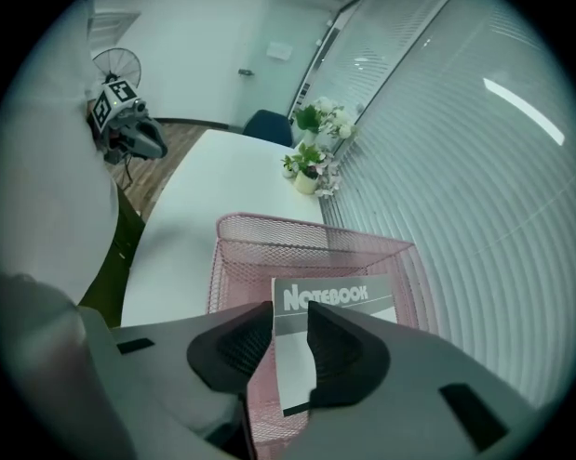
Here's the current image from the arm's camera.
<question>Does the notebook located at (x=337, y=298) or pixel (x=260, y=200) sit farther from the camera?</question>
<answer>Pixel (x=260, y=200)</answer>
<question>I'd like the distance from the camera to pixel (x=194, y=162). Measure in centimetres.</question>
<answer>Approx. 49.4 cm</answer>
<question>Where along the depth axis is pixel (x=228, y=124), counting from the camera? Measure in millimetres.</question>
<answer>Approx. 2200 mm</answer>
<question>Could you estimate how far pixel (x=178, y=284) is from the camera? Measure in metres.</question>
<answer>Approx. 0.285 m</answer>
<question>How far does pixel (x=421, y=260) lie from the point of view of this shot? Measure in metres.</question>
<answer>Approx. 0.224 m</answer>
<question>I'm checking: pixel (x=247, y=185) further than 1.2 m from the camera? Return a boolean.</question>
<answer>False</answer>
